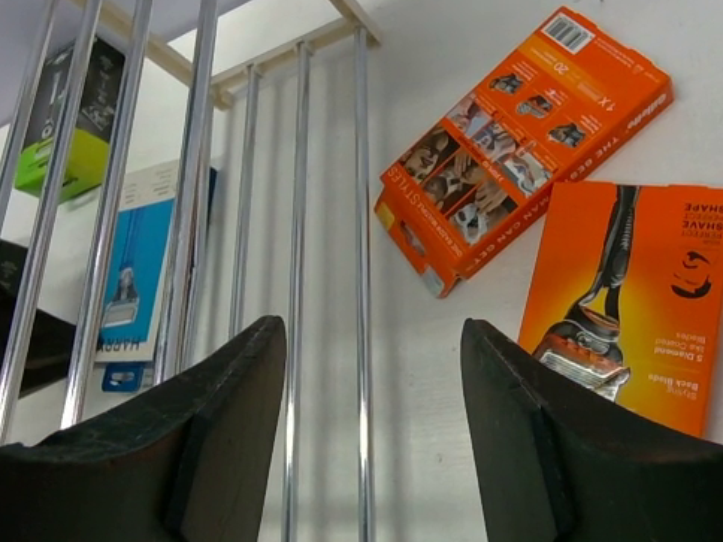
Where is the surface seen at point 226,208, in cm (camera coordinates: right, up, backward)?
(-12.3, 5.8, -53.8)

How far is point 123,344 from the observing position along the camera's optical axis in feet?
1.65

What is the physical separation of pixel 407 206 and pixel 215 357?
0.30m

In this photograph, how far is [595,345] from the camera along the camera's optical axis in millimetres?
311

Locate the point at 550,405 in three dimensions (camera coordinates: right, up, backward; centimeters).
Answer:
(2.8, -2.0, -8.8)

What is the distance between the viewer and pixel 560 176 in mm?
353

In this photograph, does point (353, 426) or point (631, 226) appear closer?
point (631, 226)

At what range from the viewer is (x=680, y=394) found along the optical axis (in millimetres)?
283

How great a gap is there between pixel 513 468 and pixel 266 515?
0.36 m

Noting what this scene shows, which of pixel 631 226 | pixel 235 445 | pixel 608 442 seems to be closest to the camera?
pixel 608 442

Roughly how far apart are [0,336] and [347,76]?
35.4cm

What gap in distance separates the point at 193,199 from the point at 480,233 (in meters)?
0.18

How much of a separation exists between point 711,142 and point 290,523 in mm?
357

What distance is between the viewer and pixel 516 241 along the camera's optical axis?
37.7cm

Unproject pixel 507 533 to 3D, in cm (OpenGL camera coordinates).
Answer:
(2.5, -4.4, -10.0)

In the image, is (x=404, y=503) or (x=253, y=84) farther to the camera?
(x=253, y=84)

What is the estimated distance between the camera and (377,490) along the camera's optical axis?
379 millimetres

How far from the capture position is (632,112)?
0.34 metres

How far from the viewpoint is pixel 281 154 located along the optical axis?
1.713 feet

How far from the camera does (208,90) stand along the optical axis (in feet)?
0.97

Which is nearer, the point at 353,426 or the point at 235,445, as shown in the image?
the point at 235,445

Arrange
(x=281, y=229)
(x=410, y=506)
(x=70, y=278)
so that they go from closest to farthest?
(x=410, y=506) < (x=281, y=229) < (x=70, y=278)

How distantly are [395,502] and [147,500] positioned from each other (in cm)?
33.4
